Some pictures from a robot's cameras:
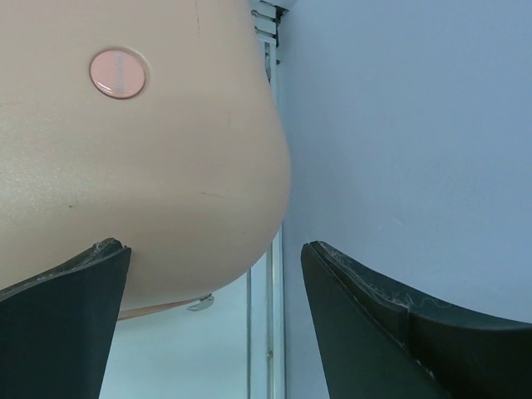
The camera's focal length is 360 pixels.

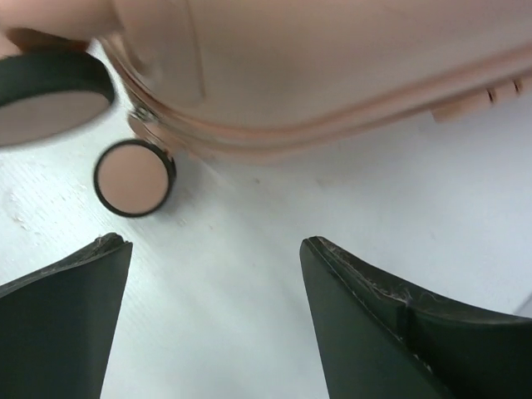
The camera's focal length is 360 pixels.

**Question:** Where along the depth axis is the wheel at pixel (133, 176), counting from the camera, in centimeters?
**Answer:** about 24.0 centimeters

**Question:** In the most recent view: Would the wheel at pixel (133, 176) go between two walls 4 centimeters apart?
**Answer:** no

